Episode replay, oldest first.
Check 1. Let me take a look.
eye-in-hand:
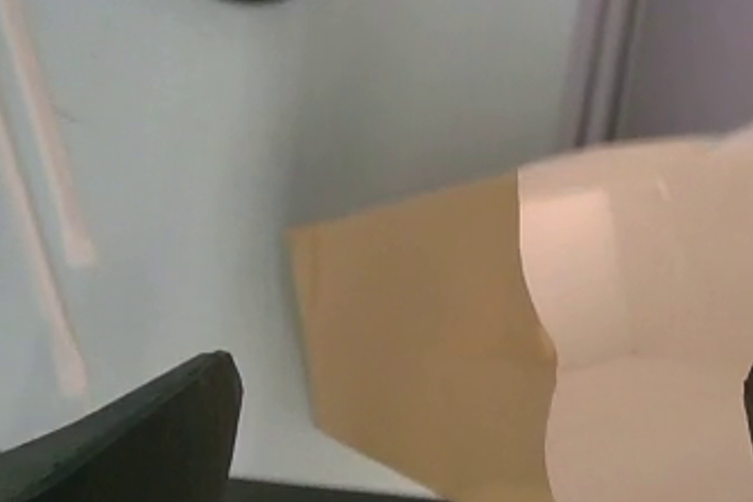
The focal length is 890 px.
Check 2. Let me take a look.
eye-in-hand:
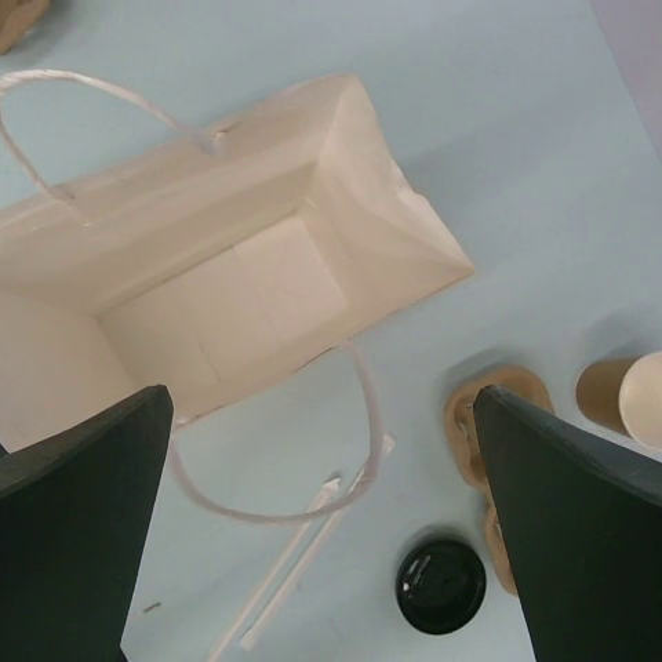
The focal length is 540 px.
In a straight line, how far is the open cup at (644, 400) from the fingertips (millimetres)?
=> About 434mm
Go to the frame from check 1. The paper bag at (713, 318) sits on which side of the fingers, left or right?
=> Right
